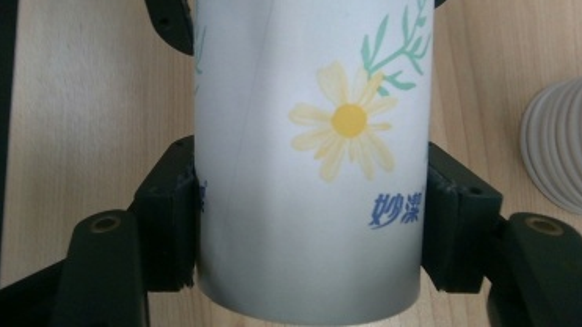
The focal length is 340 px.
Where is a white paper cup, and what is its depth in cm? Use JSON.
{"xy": [562, 126], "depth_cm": 15.9}
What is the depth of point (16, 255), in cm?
14.7
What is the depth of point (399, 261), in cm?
6.7
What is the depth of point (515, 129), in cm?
18.2
